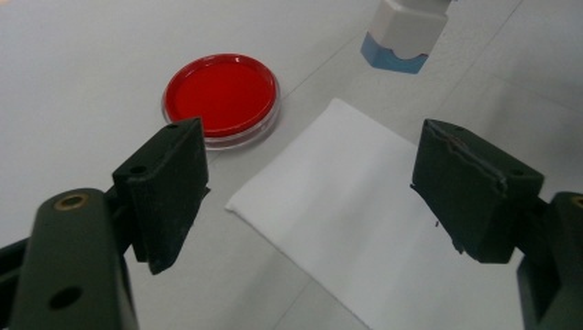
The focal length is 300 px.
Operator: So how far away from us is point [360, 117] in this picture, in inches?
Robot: 8.2 in
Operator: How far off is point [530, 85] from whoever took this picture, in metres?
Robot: 0.222 m
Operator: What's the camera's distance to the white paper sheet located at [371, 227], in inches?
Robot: 6.5 in
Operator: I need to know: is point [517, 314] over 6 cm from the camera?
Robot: yes
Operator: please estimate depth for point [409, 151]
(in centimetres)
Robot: 19.1 cm
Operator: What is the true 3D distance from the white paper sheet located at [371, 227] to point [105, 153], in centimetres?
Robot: 17.4 cm
